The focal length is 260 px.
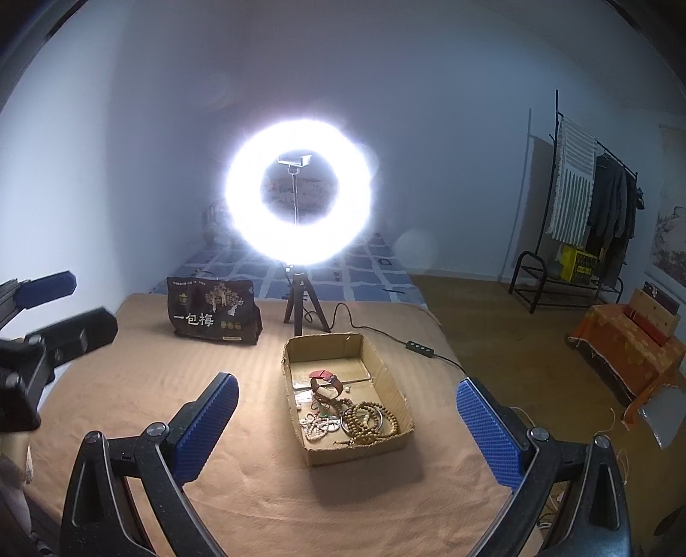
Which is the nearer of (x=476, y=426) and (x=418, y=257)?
(x=476, y=426)

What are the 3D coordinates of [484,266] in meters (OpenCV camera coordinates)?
(1.175, -0.263, 2.001)

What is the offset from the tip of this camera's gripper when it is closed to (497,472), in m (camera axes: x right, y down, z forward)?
(0.052, 0.024, -0.064)

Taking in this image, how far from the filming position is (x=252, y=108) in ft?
4.358

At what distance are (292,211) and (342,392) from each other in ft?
1.211

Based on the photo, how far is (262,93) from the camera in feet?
4.222

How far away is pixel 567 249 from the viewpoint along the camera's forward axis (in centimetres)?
155.1

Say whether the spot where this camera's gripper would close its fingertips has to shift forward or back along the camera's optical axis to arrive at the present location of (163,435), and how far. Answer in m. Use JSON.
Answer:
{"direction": "back", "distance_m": 0.068}

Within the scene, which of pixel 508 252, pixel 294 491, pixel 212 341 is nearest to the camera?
pixel 294 491

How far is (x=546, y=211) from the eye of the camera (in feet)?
4.534

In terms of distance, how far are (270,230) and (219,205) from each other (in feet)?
2.837

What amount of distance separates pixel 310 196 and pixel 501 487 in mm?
631

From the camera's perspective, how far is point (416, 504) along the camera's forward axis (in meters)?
0.284

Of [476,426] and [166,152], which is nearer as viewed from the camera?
[476,426]

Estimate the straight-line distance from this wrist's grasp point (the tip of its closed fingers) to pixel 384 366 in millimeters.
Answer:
363

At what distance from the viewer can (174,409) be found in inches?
15.08

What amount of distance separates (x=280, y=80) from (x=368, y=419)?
6.224 ft

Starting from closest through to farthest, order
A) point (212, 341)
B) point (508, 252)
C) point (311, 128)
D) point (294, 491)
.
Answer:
point (294, 491), point (311, 128), point (212, 341), point (508, 252)

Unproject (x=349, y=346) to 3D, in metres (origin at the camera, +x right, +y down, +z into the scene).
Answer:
(0.009, 0.105, 0.563)

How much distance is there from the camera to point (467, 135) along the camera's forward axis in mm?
1498

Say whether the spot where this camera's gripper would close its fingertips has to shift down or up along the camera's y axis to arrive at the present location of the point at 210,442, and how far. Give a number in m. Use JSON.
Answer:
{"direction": "down", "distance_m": 0.018}

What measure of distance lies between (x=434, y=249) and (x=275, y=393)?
1.753m

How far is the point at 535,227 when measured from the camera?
1.833 meters

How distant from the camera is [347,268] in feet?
3.643

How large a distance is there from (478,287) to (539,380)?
1.067 m

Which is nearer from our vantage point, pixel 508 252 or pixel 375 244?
pixel 375 244

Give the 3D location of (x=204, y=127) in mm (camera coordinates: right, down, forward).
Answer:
(-705, -859, 979)
